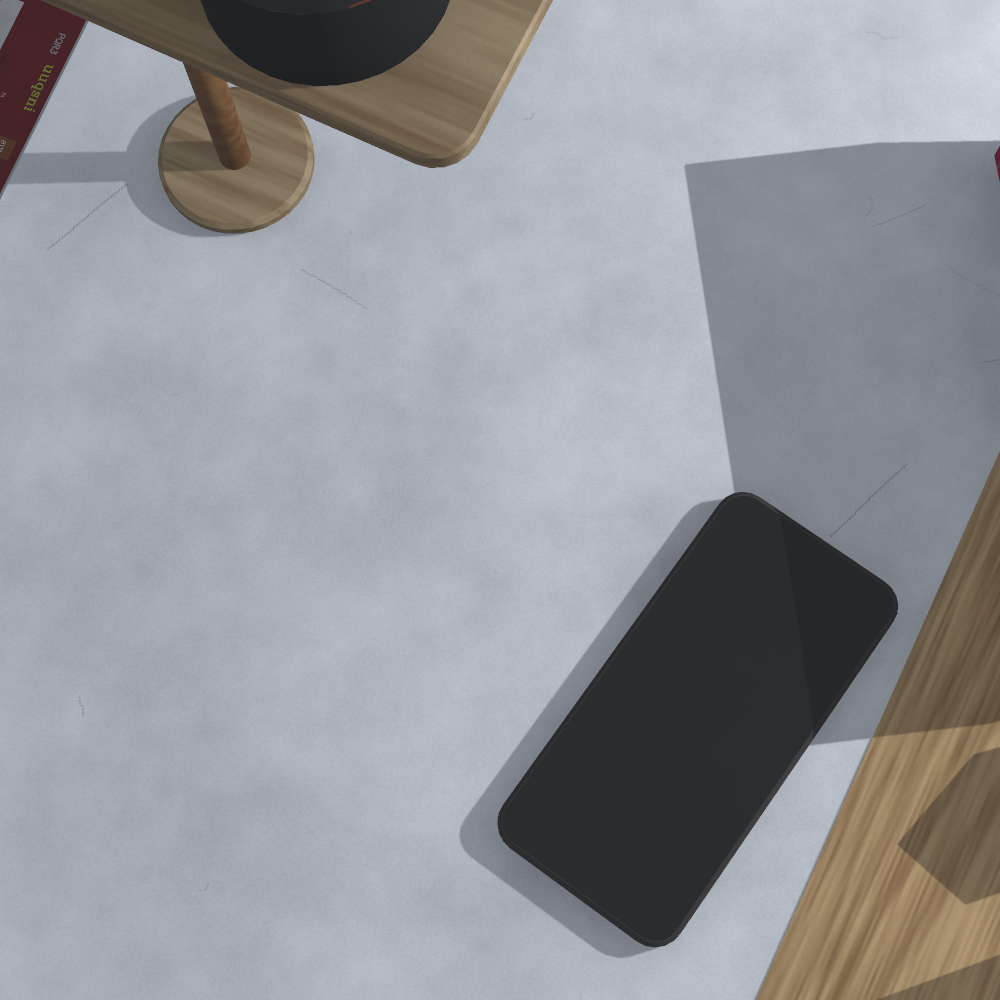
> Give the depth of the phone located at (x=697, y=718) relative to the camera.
The phone located at (x=697, y=718) sits about 664 millimetres away.
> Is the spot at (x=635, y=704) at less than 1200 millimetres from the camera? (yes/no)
yes
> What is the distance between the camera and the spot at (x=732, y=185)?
The camera is 727 millimetres from the spot at (x=732, y=185).
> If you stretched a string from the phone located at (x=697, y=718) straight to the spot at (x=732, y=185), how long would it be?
Just about 214 millimetres.
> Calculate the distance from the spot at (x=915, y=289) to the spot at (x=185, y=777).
Just about 335 millimetres.
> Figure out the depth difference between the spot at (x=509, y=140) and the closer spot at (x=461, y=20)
I'd say 201 millimetres.
